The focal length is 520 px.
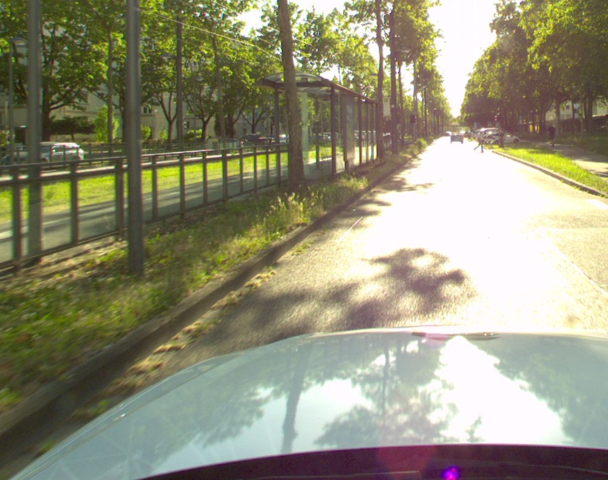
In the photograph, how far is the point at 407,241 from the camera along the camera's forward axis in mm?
7251

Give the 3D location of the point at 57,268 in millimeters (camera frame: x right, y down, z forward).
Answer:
(-2150, 179, 5804)

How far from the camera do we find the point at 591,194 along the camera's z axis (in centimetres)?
1124

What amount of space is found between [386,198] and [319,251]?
5.27 metres

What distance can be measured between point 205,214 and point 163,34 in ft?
104

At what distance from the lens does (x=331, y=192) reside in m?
11.0

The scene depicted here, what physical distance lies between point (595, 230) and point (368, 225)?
3.56m

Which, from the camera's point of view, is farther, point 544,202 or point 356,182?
point 356,182

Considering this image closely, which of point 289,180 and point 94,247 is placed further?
point 289,180

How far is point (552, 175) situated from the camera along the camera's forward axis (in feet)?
51.4

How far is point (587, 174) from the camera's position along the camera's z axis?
529 inches

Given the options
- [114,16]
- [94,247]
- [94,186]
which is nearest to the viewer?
[94,247]

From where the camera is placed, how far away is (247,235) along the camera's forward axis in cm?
728

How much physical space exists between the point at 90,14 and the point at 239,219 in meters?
20.2

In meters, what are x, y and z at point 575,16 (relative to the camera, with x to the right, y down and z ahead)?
(12.11, -9.79, 20.47)

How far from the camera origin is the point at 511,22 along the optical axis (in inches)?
2093

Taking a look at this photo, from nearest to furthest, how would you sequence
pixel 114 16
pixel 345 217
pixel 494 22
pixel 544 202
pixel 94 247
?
pixel 94 247
pixel 345 217
pixel 544 202
pixel 114 16
pixel 494 22

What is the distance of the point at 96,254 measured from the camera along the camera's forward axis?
20.6 ft

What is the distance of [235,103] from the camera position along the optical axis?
68.9 meters

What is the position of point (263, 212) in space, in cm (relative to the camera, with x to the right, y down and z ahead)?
(-55, -45, 876)

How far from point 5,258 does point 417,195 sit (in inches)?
324

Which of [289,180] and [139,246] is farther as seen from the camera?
[289,180]

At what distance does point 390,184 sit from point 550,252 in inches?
360
